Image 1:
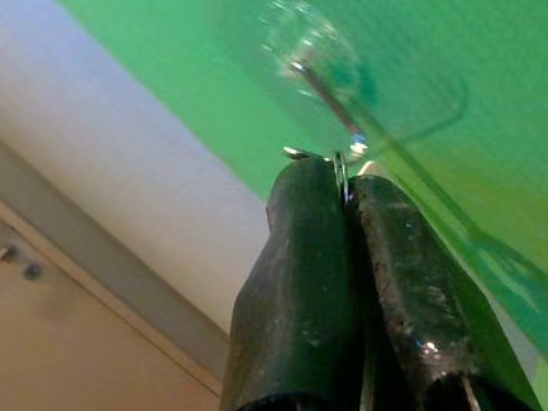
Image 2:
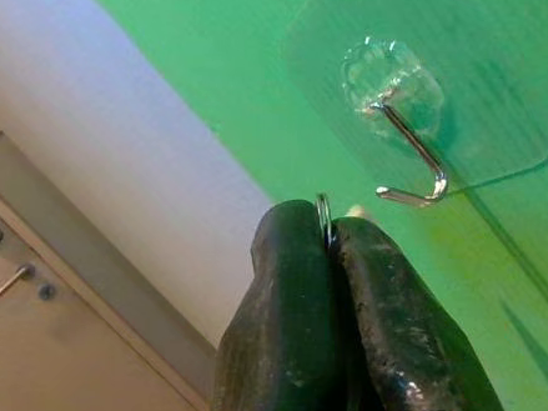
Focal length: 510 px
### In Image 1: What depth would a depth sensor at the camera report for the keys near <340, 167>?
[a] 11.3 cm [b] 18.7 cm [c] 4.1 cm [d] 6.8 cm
a

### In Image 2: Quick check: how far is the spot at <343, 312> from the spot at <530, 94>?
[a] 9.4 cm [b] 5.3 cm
b

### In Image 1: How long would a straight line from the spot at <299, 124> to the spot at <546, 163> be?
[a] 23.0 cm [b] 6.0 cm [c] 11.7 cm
b

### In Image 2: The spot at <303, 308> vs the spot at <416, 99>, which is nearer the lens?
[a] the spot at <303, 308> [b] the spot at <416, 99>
a

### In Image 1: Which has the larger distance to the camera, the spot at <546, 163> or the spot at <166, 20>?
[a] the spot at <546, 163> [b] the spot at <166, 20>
b

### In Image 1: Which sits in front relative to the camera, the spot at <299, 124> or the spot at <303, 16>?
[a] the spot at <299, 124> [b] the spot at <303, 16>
b

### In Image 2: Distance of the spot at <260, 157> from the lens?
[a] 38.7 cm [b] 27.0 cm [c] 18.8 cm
c

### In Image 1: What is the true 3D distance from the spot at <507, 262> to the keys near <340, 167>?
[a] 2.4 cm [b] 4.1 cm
b

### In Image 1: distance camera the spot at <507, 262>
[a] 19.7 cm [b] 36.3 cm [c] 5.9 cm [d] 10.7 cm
d

